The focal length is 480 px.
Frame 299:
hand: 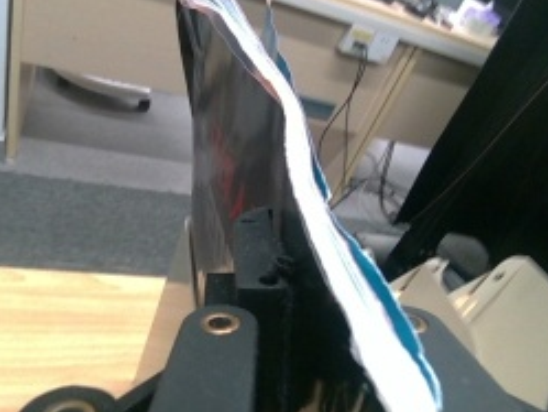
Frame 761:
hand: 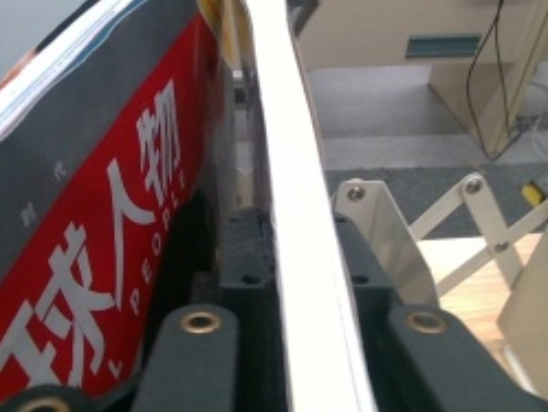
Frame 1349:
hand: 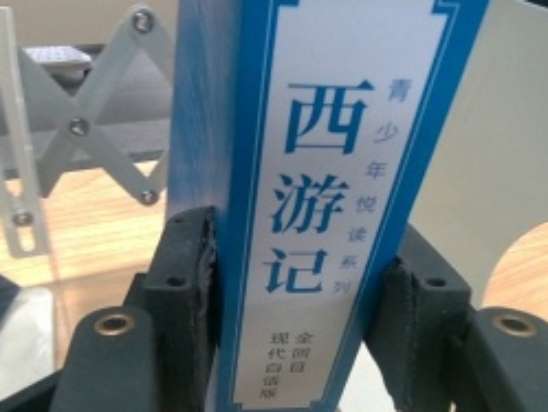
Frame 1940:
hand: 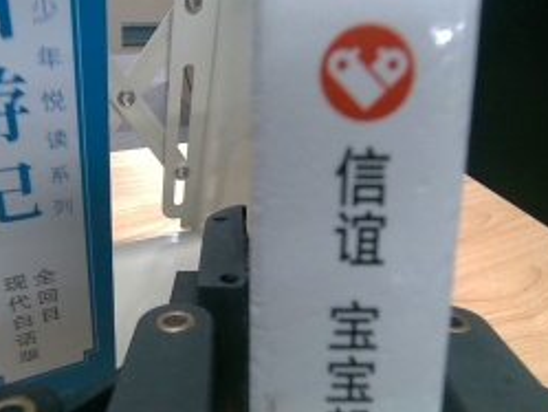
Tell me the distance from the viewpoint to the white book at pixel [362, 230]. 0.05 meters
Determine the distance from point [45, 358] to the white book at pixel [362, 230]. 0.07 meters
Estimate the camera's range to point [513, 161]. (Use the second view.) 1.70 meters
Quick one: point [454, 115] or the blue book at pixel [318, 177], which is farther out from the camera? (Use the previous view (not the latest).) Point [454, 115]
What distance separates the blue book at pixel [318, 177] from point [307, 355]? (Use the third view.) 0.04 meters
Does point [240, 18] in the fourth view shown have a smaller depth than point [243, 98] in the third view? No
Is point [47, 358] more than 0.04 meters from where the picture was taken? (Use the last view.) Yes
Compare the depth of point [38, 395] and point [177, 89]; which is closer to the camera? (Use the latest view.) Point [38, 395]
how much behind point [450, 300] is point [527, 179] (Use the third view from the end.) 1.22 meters
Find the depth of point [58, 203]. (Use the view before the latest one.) 0.33 meters
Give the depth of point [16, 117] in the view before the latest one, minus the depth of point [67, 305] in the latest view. 0.13 meters
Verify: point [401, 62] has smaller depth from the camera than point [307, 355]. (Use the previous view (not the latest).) Yes
